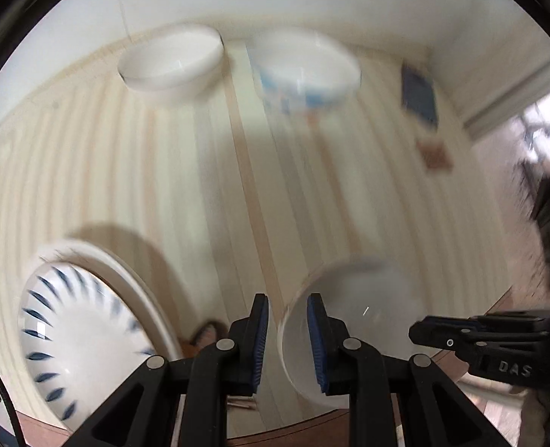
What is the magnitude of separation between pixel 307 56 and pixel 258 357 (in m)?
0.265

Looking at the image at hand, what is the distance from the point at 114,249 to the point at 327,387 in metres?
0.204

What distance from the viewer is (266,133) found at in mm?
228

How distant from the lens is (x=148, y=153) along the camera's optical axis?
204 millimetres

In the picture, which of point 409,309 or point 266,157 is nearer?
point 409,309

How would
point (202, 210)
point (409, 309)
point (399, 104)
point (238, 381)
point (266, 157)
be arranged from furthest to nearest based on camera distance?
1. point (399, 104)
2. point (266, 157)
3. point (202, 210)
4. point (409, 309)
5. point (238, 381)

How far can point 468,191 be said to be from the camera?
0.265 metres

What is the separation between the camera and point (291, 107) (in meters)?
0.231

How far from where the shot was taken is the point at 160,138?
0.210 metres

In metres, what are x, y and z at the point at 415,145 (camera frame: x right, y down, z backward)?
(0.190, -0.111, -0.263)

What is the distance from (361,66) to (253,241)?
1.074ft

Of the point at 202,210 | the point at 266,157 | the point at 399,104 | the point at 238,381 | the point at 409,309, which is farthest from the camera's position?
the point at 399,104

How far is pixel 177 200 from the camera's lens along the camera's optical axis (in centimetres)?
19.7

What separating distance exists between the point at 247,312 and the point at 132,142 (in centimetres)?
20.8

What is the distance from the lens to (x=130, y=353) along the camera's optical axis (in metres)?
0.138

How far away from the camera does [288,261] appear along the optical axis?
19.8 centimetres

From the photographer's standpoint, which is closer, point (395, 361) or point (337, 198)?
point (395, 361)

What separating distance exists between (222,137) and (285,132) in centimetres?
6.6

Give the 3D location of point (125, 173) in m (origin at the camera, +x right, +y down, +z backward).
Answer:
(-0.151, -0.052, -0.195)

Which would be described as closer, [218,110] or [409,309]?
[409,309]

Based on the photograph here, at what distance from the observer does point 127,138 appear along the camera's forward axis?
8.04 inches

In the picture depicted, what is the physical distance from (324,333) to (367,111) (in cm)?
28.3

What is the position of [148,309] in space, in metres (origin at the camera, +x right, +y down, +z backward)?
(-0.088, 0.057, -0.134)
